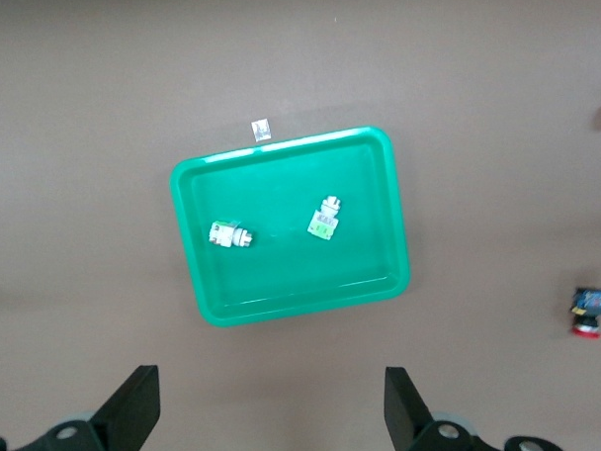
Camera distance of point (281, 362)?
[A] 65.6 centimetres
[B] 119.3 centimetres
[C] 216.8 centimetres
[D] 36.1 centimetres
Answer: [A] 65.6 centimetres
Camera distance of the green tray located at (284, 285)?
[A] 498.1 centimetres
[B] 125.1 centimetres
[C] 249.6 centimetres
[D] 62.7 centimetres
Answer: [D] 62.7 centimetres
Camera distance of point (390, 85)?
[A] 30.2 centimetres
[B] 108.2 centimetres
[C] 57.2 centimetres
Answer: [C] 57.2 centimetres
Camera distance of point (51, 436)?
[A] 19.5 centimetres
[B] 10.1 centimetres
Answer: [B] 10.1 centimetres
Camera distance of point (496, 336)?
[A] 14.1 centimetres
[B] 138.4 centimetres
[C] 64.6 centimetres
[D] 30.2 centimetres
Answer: [C] 64.6 centimetres
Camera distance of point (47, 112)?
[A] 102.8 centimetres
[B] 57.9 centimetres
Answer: [B] 57.9 centimetres
